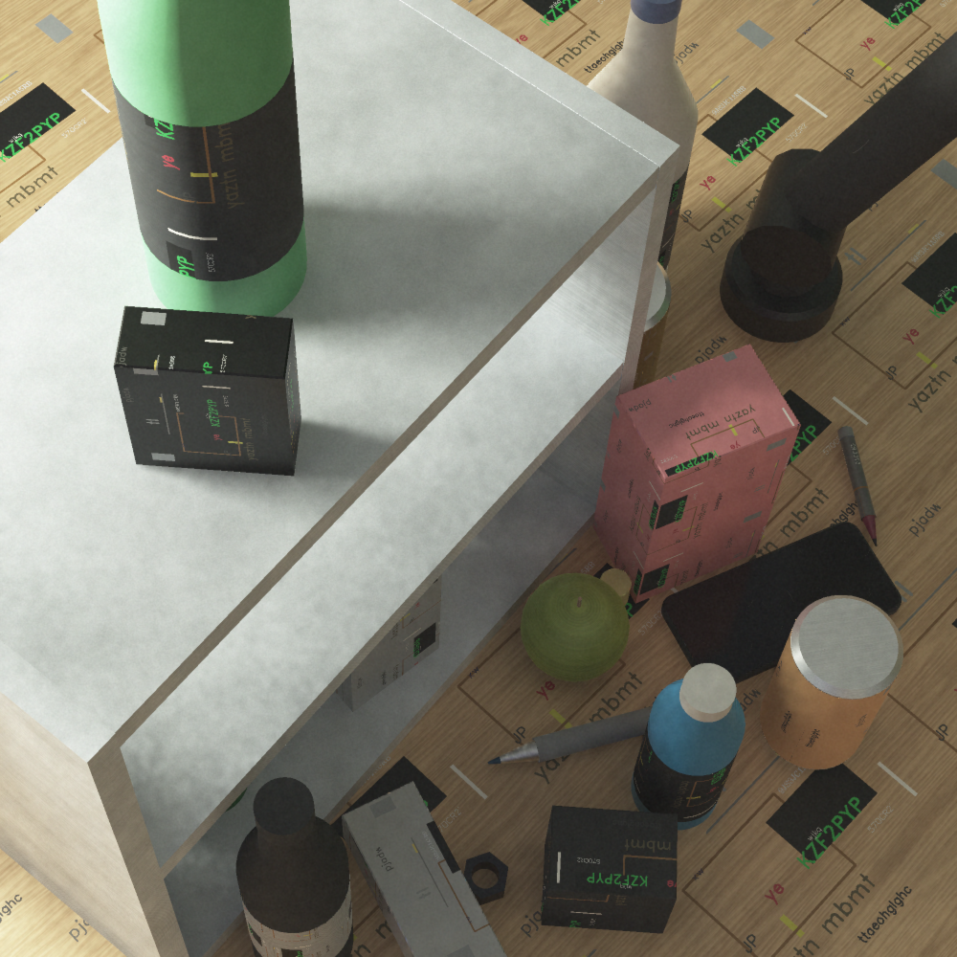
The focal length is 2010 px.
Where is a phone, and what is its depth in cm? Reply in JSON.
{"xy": [771, 597], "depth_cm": 130.3}
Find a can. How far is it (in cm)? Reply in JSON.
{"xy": [831, 681], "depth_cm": 115.1}
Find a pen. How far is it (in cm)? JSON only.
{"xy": [858, 480], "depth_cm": 134.5}
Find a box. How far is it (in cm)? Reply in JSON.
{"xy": [693, 471], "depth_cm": 116.8}
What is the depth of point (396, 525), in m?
1.103
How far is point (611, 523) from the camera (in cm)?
129.0
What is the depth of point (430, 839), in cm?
118.3
